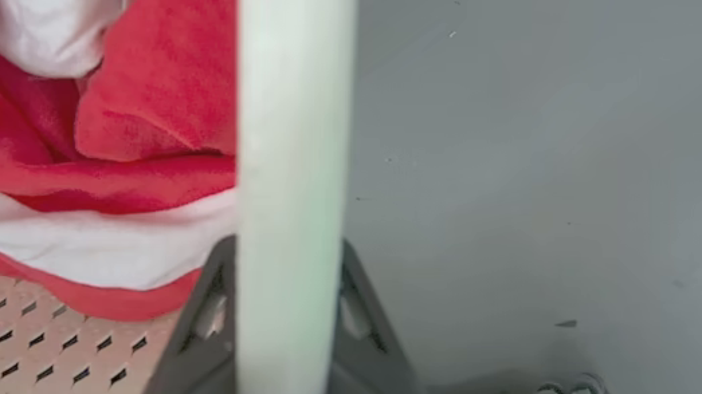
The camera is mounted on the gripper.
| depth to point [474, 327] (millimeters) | 461 |
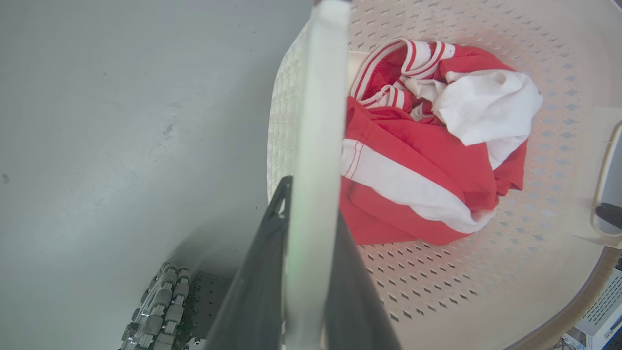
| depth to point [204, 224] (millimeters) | 405 |
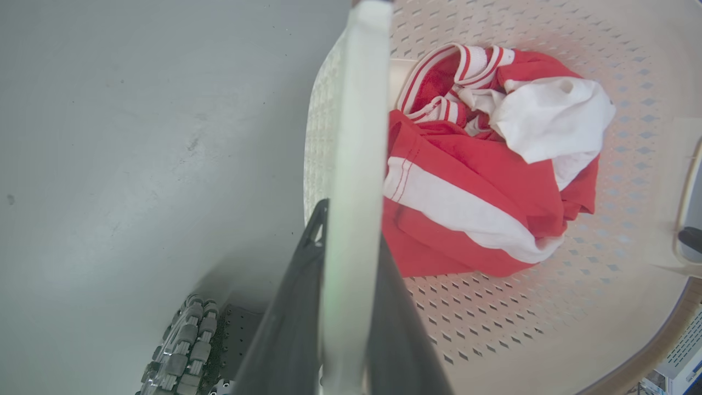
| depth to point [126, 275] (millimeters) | 369 |
